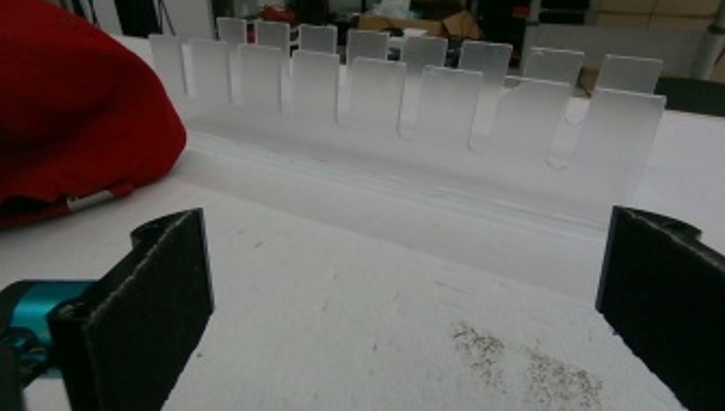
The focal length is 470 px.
<question>For this image, determine the depth of the rack at column 416, row 117. Round it. Tell me briefly.</question>
<answer>Roughly 24 centimetres from the viewpoint.</answer>
<question>What distance separates the cap from the camera? Round it. Tell me briefly.</question>
<answer>It's roughly 20 centimetres from the lens.</answer>
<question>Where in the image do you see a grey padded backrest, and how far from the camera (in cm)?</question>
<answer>I can't spot any grey padded backrest.</answer>
<question>Is the distance from the camera to the surface at column 682, row 9 greater than the distance to the surface at column 109, row 3?</question>
<answer>Yes</answer>
